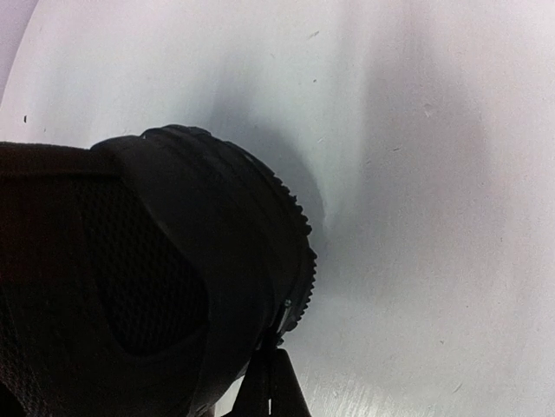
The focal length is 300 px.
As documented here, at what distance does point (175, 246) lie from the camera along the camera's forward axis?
0.067 m

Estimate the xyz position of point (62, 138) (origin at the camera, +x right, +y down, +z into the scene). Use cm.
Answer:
(-18.4, -6.2, 21.5)

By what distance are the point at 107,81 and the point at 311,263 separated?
0.641 ft

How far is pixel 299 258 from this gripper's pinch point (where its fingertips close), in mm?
37

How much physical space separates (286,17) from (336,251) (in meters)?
0.110

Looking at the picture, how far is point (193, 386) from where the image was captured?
67 millimetres

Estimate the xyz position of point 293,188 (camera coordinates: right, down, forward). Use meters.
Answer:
(0.009, -0.008, 0.118)

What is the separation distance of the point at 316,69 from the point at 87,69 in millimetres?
211

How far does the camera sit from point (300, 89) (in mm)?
119

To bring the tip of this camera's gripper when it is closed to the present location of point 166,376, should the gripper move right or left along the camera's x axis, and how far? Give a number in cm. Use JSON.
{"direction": "left", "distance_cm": 2.7}

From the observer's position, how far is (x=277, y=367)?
79 millimetres

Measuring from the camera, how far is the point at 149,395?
5.8 centimetres

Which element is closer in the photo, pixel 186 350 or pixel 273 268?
pixel 186 350

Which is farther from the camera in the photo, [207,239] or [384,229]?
[384,229]

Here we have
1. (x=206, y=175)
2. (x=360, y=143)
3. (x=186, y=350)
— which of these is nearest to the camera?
(x=186, y=350)

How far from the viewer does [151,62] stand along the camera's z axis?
0.540ft

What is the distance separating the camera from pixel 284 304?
98mm

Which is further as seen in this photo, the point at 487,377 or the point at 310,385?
the point at 310,385

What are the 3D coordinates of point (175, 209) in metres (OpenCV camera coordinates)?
(-0.023, 0.000, 0.071)

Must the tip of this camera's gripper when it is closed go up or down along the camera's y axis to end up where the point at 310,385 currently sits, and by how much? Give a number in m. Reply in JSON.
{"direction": "down", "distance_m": 0.022}

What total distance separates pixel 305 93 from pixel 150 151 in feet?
0.234

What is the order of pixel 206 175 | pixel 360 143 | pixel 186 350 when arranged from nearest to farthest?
1. pixel 186 350
2. pixel 206 175
3. pixel 360 143

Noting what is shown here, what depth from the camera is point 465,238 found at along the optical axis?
0.292 feet

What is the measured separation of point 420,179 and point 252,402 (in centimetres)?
8.9

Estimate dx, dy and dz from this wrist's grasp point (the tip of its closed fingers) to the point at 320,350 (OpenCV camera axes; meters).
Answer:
(0.017, 0.005, 0.015)

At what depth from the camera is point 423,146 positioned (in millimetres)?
97

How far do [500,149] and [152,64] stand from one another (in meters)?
0.190
